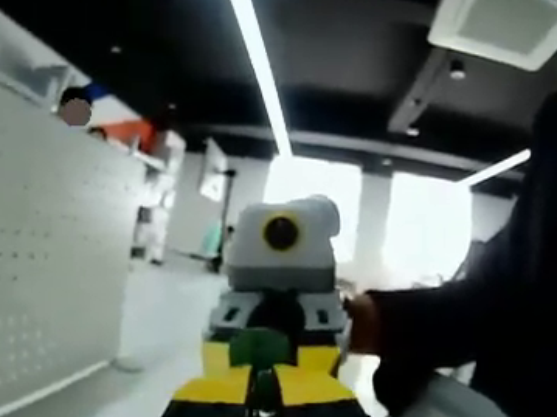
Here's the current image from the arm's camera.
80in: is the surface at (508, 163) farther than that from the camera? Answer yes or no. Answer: yes
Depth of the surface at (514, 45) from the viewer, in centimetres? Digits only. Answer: 160.3
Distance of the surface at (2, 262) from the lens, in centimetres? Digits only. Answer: 25.7
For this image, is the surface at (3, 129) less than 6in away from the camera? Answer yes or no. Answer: no
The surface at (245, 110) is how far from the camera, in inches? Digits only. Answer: 176.0
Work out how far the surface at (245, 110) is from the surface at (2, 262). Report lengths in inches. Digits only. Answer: 175.3
